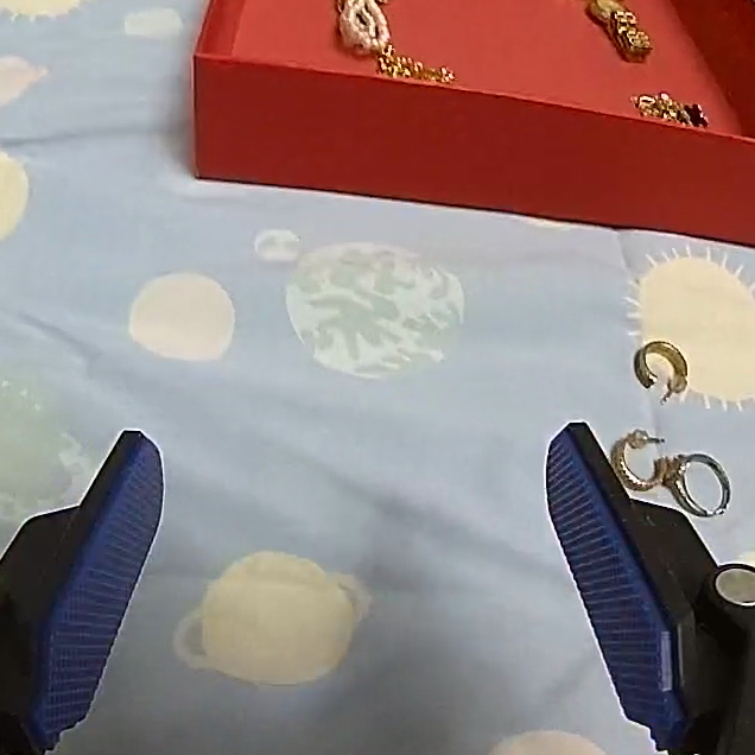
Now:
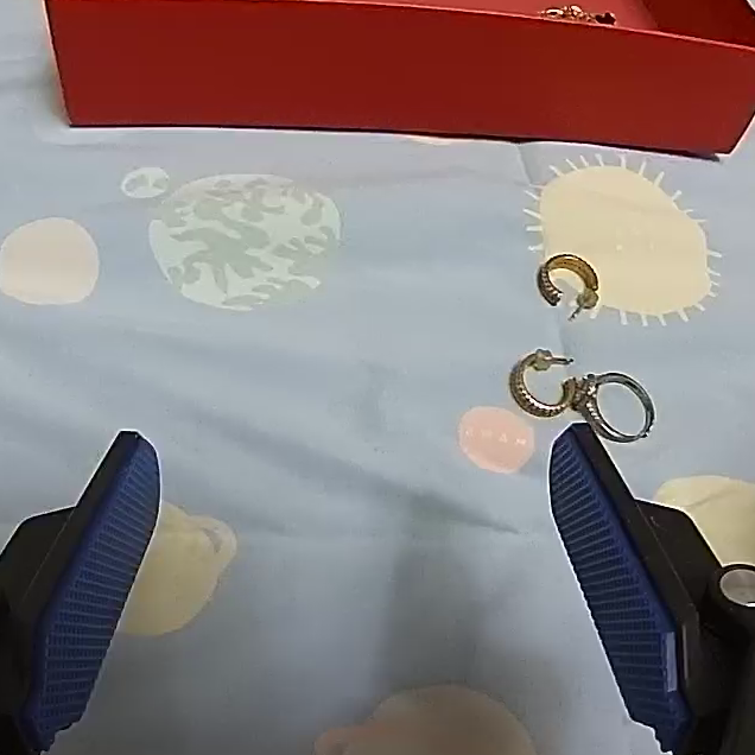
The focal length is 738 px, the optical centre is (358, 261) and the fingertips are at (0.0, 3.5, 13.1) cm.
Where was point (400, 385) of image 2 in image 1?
[513, 455]
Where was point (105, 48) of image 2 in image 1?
[242, 108]
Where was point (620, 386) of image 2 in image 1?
[703, 466]
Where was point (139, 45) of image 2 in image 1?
[276, 110]
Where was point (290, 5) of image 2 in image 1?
[422, 88]
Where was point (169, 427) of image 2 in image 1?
[302, 487]
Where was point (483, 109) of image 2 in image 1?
[586, 196]
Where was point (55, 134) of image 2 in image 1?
[180, 185]
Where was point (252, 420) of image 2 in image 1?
[382, 484]
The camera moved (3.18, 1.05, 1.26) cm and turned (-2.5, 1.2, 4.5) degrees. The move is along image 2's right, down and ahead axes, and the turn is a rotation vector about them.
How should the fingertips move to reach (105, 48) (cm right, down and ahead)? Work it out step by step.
In image 1: (242, 108)
Lens distortion: too large to triangulate
Estimated depth ≈ 19.9 cm
Right of the camera ≈ -7.4 cm
Down from the camera ≈ -6.2 cm
Offset = (right, down, depth) − fingertips = (-7.4, -6.2, 19.9) − (0.0, 3.5, 13.1) = (-7.4, -9.7, 6.8) cm
Is that point where the fingertips would close? no
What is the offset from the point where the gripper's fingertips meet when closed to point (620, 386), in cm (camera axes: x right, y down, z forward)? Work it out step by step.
In image 1: (703, 466)
Lens distortion: too large to triangulate
Estimated depth ≈ 19.1 cm
Right of the camera ≈ 7.2 cm
Down from the camera ≈ 3.4 cm
Offset = (right, down, depth) − fingertips = (7.2, 3.4, 19.1) − (0.0, 3.5, 13.1) = (7.2, -0.1, 6.0) cm
Is that point where the fingertips would close? no
